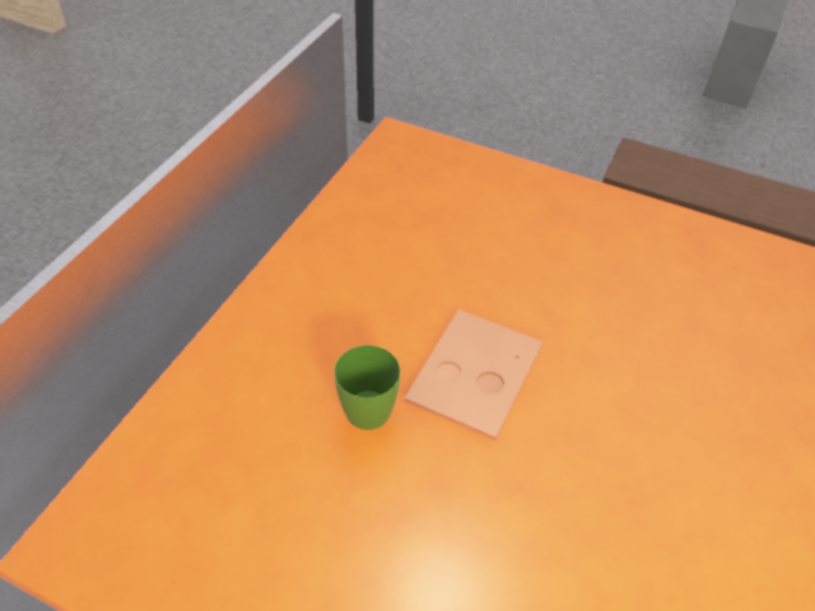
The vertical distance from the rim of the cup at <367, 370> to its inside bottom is 9.2 centimetres.
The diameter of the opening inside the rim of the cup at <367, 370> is 8.6 centimetres.
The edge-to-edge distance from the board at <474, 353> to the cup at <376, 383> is 1.9 centimetres.
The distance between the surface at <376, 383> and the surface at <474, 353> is 16.0 centimetres.
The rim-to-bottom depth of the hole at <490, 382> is 0.7 centimetres.
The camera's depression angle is 48 degrees.
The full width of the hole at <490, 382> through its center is 4.1 centimetres.
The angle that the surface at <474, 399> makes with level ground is 0 degrees.
